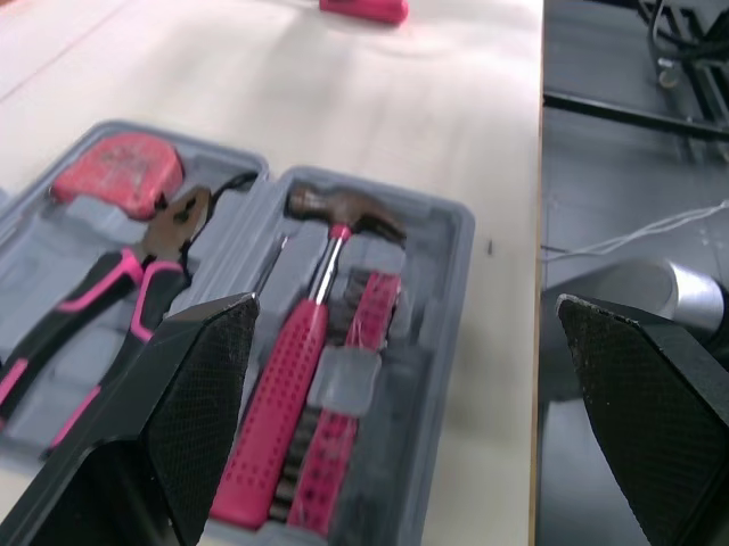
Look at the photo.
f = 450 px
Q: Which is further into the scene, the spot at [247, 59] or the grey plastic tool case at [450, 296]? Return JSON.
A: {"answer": "spot at [247, 59]"}
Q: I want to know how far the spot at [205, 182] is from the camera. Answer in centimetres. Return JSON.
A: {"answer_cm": 27.7}
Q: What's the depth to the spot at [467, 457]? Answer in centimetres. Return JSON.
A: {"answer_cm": 20.1}
